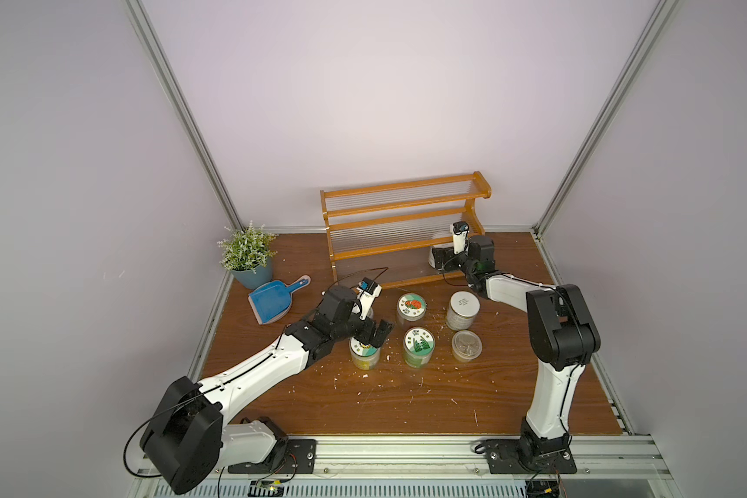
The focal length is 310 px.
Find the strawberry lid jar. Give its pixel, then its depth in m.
(410, 306), 0.916 m
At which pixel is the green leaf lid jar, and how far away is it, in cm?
(419, 343), 84.6 cm
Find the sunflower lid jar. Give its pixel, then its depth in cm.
(363, 357), 82.4 cm
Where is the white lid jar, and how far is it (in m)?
(461, 313), 0.892 m
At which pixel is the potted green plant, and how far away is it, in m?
(248, 252), 0.972 m
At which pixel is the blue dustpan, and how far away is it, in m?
(270, 300), 1.028 m
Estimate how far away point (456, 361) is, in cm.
89.2
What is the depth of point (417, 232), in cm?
101.3
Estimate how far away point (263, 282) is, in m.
1.048
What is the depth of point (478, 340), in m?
0.877
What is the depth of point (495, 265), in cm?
81.6
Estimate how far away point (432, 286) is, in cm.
106.7
